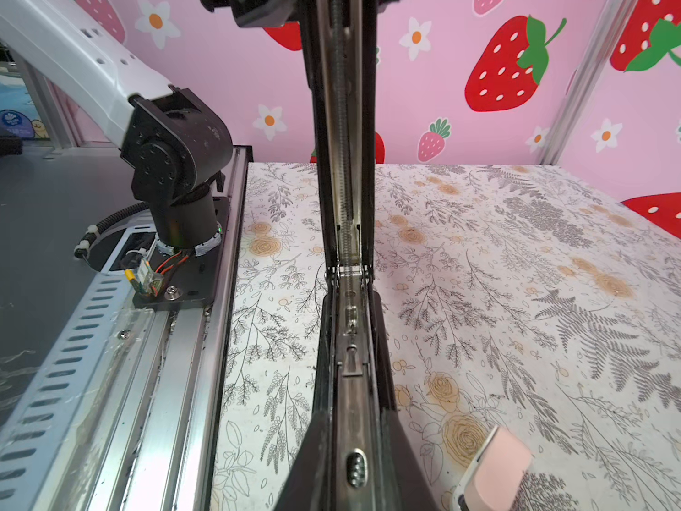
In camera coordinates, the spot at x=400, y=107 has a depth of 64.1 cm.
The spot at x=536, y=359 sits 29.0 cm from the camera.
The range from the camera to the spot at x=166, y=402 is 24.1 cm.
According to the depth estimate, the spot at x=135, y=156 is 27.7 cm from the camera.
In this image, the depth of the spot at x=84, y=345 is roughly 27.2 cm.
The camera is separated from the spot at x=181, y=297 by 30.9 cm.
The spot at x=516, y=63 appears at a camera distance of 63.1 cm.
